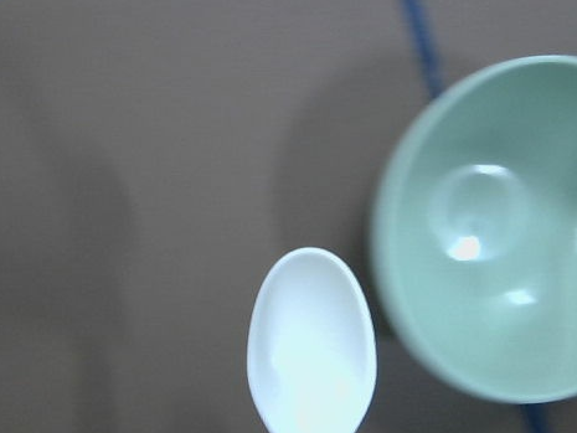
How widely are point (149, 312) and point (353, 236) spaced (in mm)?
99

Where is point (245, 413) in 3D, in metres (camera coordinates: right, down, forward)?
(-0.020, 0.090, 0.268)

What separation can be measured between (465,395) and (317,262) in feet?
0.554

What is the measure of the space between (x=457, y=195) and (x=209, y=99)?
12.2 cm

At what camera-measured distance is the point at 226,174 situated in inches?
10.24

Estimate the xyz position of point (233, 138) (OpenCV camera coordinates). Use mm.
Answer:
(-25, -35, 260)

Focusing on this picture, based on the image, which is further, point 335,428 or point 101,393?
point 101,393

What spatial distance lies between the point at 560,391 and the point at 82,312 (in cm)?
20.6

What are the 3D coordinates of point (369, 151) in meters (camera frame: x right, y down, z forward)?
(0.038, -0.030, 0.271)

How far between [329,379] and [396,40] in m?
0.179

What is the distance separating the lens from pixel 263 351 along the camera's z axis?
5.86 inches

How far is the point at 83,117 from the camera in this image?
0.248m

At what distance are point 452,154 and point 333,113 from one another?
5.7 centimetres

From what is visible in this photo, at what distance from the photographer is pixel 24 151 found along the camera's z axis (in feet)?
0.804

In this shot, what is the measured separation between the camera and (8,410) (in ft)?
0.826

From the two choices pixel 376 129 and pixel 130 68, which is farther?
pixel 376 129

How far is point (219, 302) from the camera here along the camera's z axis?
26.3cm

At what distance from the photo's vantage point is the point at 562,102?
24.7 centimetres

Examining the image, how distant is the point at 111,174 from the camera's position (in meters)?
0.252

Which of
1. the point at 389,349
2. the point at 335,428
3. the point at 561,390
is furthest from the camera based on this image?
the point at 389,349

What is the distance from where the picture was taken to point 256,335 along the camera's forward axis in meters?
0.151

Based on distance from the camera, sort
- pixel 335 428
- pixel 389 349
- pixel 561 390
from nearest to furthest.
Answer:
pixel 335 428
pixel 561 390
pixel 389 349
